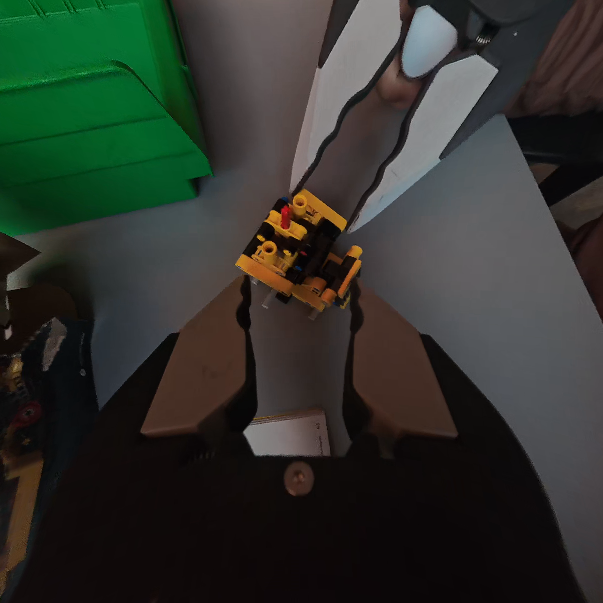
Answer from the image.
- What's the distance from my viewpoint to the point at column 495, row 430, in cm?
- Somewhere near 6.2 centimetres.
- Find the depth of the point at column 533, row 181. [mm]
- Its depth is about 218 millimetres.
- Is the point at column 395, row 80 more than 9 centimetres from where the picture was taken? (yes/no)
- Yes
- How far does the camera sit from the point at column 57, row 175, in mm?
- Somewhere near 134 millimetres.
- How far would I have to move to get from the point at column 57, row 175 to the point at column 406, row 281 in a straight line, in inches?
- 8.9 inches
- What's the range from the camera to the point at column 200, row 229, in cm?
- About 18.9 centimetres from the camera.
